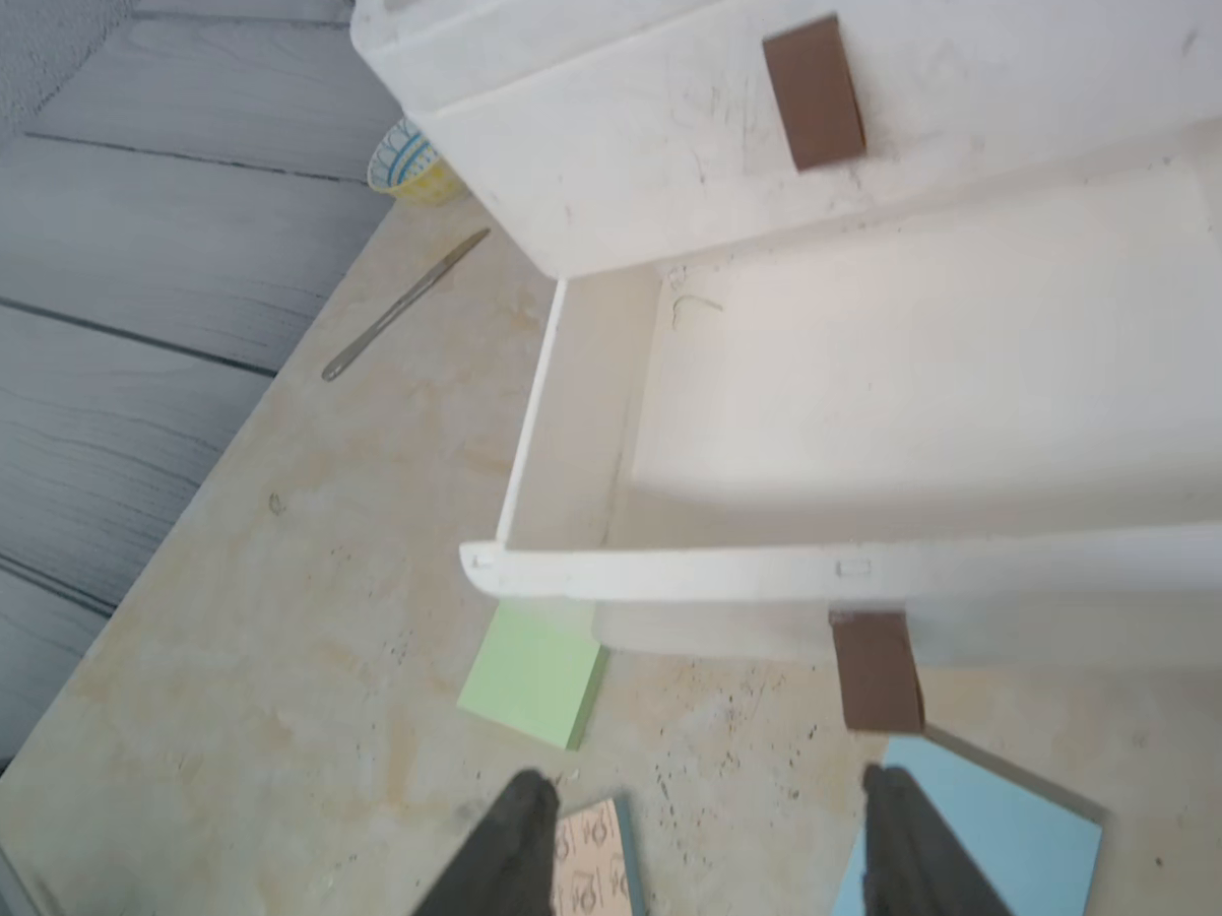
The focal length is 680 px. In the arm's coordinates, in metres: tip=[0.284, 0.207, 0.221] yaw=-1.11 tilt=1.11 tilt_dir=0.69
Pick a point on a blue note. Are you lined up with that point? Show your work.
Blue note: at (1007, 843)
Going straight down, the gripper lands at: (962, 845)
Error right in the image ≈ 0.017 m
Error up in the image ≈ 0.000 m
Image right, in the arm's axes = (cos(yaw), sin(yaw)) = (cos(-1.11), sin(-1.11)) = (0.445, -0.896)
Image up, in the arm's axes = (-sin(yaw), cos(yaw)) = (0.896, 0.445)
Move = error right × image right + error up × image up = 0.017 × (0.445, -0.896) + 0.000 × (0.896, 0.445) = (0.008, -0.015) m
Goal = tip + move = (0.284, 0.207) + (0.008, -0.015) = (0.292, 0.192) m
Length of the move = √(0.008² + (-0.015)²) = 0.017 m
Lined up (within 0.02 m)? 0.017 < 0.02, so yes
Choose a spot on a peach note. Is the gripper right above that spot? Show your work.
Peach note: at (595, 863)
Going straight down, the gripper lands at: (962, 845)
Error right in the image ≈ -0.154 m
Error up in the image ≈ -0.006 m
Image right, in the arm's axes = (cos(yaw), sin(yaw)) = (cos(-1.11), sin(-1.11)) = (0.445, -0.896)
Image up, in the arm's axes = (-sin(yaw), cos(yaw)) = (0.896, 0.445)
Move = error right × image right + error up × image up = -0.154 × (0.445, -0.896) + (-0.006) × (0.896, 0.445) = (-0.074, 0.135) m
Goal = tip + move = (0.284, 0.207) + (-0.074, 0.135) = (0.210, 0.342) m
Length of the move = √((-0.074)² + 0.135²) = 0.154 m
Lined up (within 0.02 m)? 0.154 ≥ 0.02, so no
